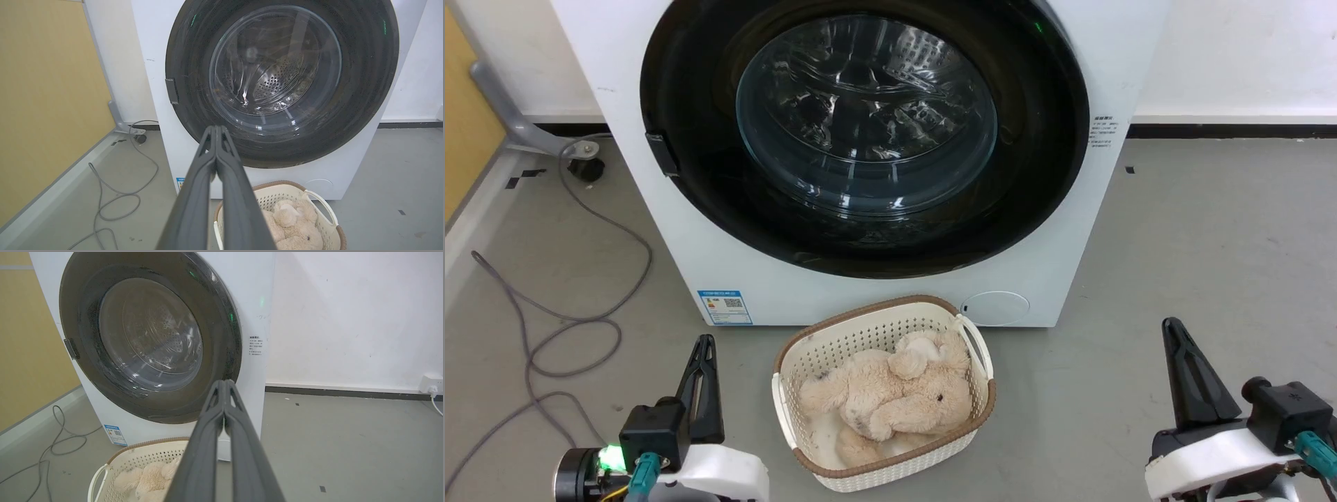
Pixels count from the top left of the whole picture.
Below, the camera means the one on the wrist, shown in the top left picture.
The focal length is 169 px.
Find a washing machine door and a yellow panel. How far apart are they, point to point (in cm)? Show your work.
Washing machine door: at (364, 86), depth ≈ 36.0 cm
Yellow panel: at (45, 97), depth ≈ 64.2 cm
Gap across the image ≈ 101.6 cm
Depth gap = 64.2 - 36.0 = 28.2 cm
Straight-line distance = √(gap across the image² + depth gap²) = √(101.6² + 28.2²) = 105.4 cm
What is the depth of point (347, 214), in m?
0.577
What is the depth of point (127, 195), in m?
0.706
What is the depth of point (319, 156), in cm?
45.7
